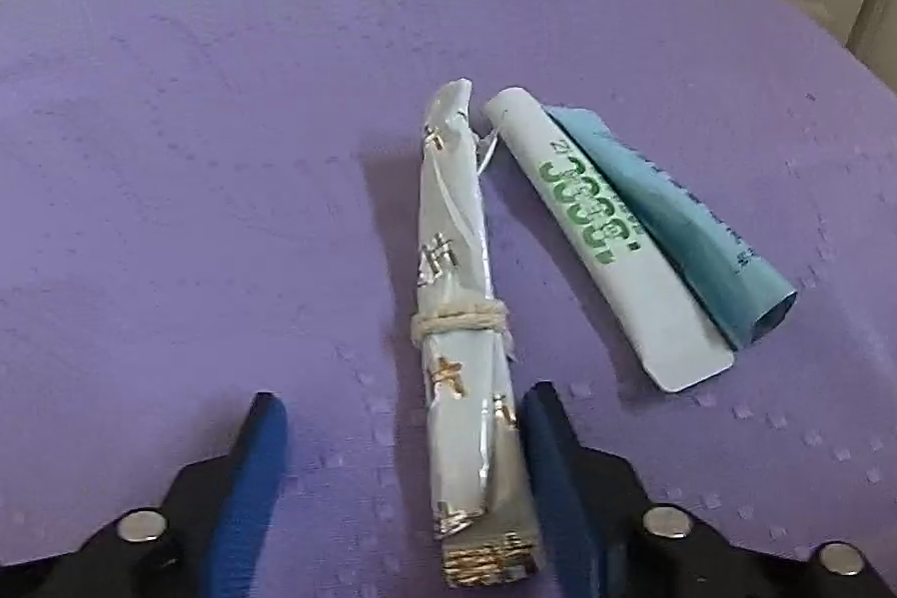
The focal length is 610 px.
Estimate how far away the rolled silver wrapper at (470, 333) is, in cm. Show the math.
Actual span ≈ 2.0 cm
Edge pixels: (414, 341), (508, 329)
Apparent span = √((508 - 414)² + (341 - 329)²) = 95 px
Distance = focal length × actual span / apparent span = 610 × 2.0 / 95 = 12.8 cm
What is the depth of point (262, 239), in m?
0.154
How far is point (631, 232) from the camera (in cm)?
14.0
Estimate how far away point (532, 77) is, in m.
0.191
